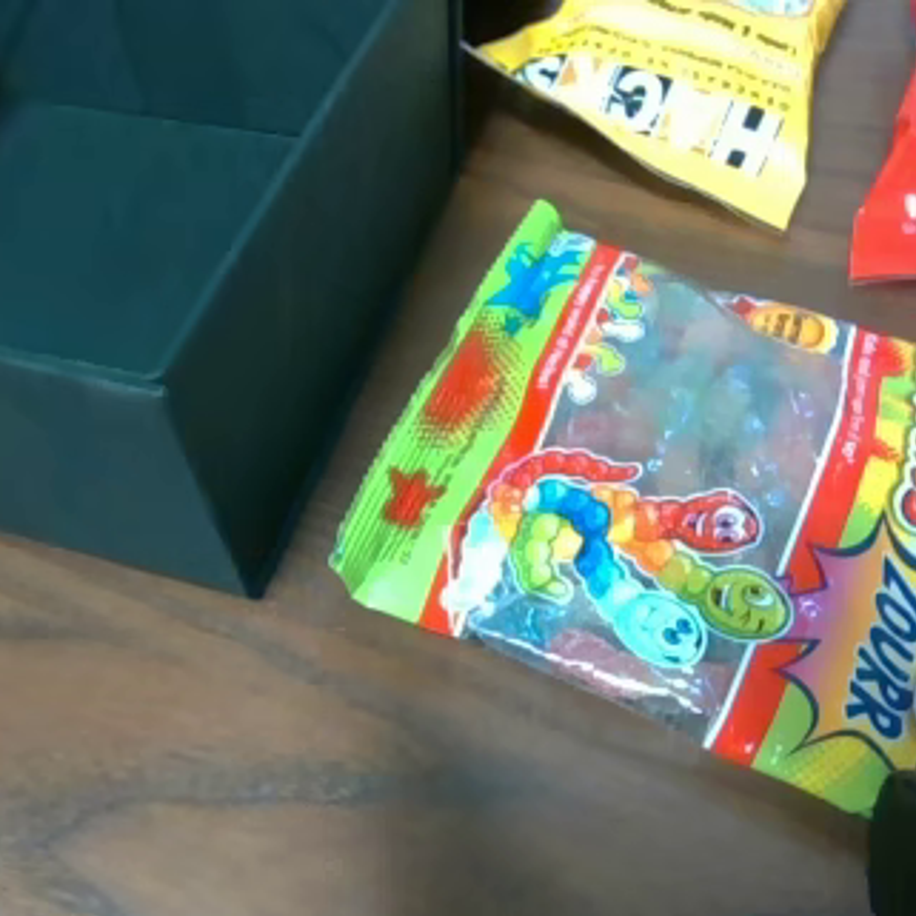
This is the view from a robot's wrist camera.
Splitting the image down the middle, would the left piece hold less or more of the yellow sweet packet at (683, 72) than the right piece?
Less.
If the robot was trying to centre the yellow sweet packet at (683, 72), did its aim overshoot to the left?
Yes.
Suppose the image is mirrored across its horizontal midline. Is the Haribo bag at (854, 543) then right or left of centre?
Right.
